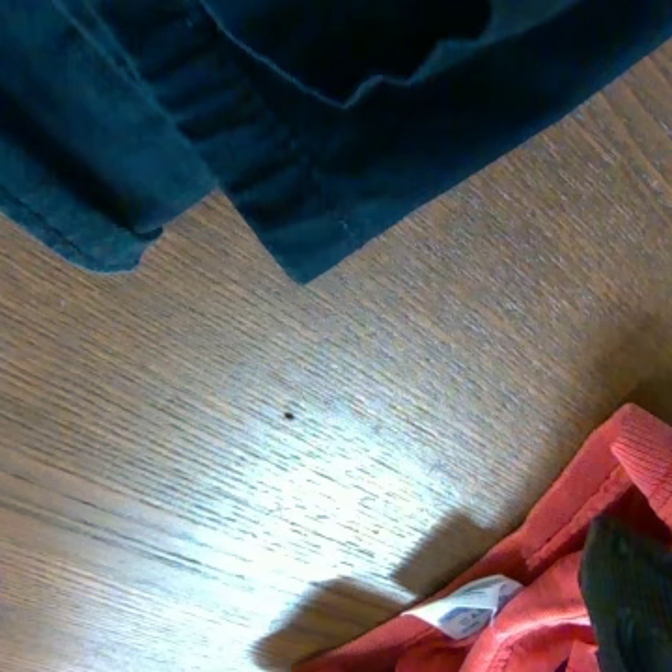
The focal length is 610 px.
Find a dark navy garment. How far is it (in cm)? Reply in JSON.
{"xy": [101, 109], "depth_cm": 9.0}
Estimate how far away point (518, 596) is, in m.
0.196
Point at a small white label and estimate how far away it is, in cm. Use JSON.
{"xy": [460, 615], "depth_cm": 20.4}
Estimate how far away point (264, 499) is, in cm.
17.7
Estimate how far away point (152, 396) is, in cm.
15.3
